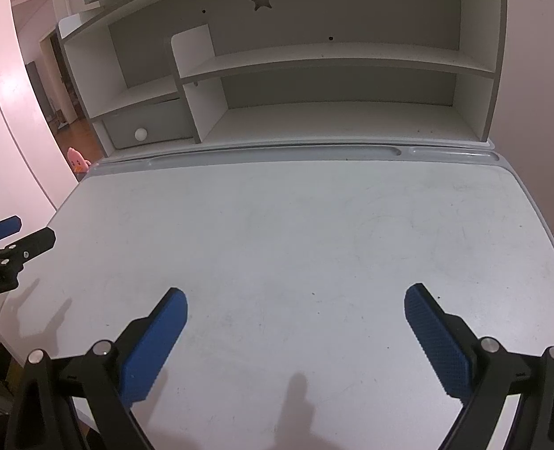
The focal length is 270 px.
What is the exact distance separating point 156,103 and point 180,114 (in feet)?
0.171

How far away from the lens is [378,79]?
0.426 m

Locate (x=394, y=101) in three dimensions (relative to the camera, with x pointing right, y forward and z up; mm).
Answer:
(223, 448, 236)

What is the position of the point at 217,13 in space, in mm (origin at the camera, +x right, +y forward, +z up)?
(-119, 385, 388)

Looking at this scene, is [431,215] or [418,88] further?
[418,88]

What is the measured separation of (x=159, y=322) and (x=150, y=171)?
391mm

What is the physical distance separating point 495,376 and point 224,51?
0.566 meters

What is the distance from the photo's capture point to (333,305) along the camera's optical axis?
0.210 meters

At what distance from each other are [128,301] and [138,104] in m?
0.339

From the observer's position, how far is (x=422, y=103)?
43.6 centimetres

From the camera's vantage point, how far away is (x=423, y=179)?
29.3 centimetres

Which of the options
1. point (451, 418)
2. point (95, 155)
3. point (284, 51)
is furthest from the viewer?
point (95, 155)

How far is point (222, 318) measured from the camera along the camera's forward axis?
0.716ft

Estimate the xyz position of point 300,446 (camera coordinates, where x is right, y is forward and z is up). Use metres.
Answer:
(0.012, 0.138, -0.149)

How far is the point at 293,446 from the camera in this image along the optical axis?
139mm

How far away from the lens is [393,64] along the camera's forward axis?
0.287m

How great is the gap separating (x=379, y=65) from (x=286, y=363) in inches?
13.86

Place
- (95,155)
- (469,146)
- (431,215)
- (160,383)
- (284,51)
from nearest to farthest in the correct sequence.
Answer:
(160,383), (431,215), (469,146), (284,51), (95,155)

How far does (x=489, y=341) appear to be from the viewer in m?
0.060

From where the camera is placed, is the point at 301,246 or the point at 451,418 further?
the point at 301,246

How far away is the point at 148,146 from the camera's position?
1.579 feet

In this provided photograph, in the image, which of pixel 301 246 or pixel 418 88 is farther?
pixel 418 88

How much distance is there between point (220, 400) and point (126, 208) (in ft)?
0.979
